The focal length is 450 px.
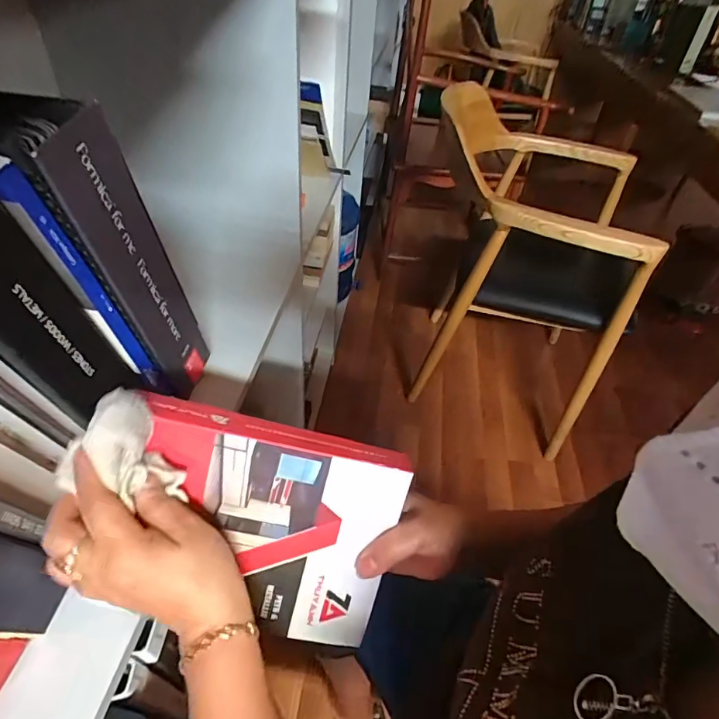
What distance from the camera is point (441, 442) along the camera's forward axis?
50.56 inches

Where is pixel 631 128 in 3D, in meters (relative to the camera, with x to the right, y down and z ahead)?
(1.391, -1.185, 2.329)

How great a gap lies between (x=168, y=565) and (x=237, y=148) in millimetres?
563

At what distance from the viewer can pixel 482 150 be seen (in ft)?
4.027

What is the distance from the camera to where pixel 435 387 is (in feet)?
4.454

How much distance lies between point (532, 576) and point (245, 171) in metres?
0.623

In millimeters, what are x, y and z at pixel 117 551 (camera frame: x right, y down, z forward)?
(-148, 117, 278)

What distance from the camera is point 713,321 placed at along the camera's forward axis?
163.7 centimetres

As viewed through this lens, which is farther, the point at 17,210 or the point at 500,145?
the point at 500,145

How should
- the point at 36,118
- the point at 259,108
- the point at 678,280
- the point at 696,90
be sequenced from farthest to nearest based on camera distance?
1. the point at 678,280
2. the point at 696,90
3. the point at 259,108
4. the point at 36,118

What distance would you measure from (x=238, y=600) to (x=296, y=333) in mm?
628

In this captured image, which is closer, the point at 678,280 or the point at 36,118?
the point at 36,118

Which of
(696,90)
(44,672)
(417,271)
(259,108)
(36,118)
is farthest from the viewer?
(417,271)

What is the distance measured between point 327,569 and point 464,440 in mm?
993

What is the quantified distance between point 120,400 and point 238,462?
0.297 feet

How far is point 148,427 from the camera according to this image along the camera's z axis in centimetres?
31.2

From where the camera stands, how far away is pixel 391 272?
6.773ft

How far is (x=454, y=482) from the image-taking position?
1243mm

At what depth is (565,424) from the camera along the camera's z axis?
114.2 cm

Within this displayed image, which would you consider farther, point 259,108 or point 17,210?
point 259,108

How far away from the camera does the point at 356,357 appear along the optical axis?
1.525 meters

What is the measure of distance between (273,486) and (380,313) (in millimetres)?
1333

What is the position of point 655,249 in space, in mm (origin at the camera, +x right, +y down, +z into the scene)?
(547, -202, 839)
